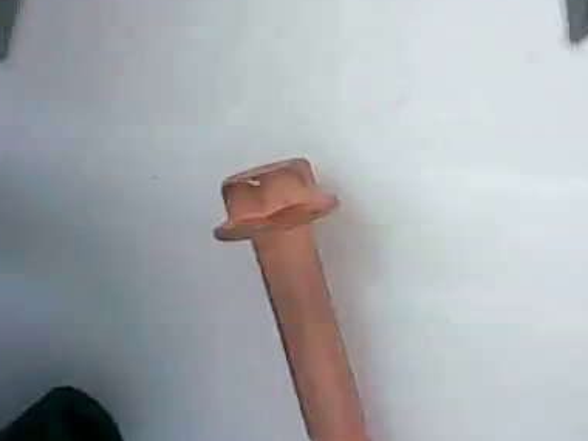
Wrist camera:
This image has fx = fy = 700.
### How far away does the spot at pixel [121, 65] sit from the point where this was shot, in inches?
About 8.8 in

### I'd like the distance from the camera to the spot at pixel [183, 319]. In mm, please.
About 232 mm

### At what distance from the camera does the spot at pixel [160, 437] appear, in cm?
About 23.3 cm

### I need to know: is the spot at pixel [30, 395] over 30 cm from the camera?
No

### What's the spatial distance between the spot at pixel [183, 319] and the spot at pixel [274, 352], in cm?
About 3.2 cm

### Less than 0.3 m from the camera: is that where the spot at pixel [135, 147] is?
Yes

